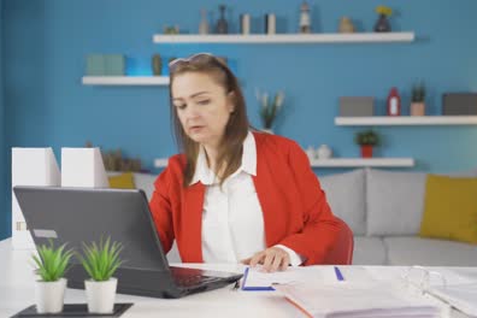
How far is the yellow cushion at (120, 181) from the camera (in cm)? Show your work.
Edges: (108, 182), (134, 180)
True size ~ 16.1 cm
Size in the image = sqrt((134 - 108)**2 + (182 - 180)**2) = 26 px
Focal length ~ 700 px
Depth = focal length * true size / size in the image = 700 * 16.1 / 26 = 433.5 cm
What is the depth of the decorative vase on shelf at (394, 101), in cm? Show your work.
Edges: (393, 87), (393, 116)
True size ~ 21.2 cm
Size in the image = 116 - 87 = 29 px
Depth = focal length * true size / size in the image = 700 * 21.2 / 29 = 511.7 cm
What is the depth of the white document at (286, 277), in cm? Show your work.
Edges: (240, 279), (344, 277)
True size ~ 22.6 cm
Size in the image = sqrt((344 - 240)**2 + (279 - 277)**2) = 104 px
Depth = focal length * true size / size in the image = 700 * 22.6 / 104 = 152.1 cm
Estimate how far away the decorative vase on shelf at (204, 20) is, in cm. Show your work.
Edges: (204, 9), (203, 34)
True size ~ 19.0 cm
Size in the image = sqrt((204 - 203)**2 + (34 - 9)**2) = 25 px
Depth = focal length * true size / size in the image = 700 * 19.0 / 25 = 532.0 cm
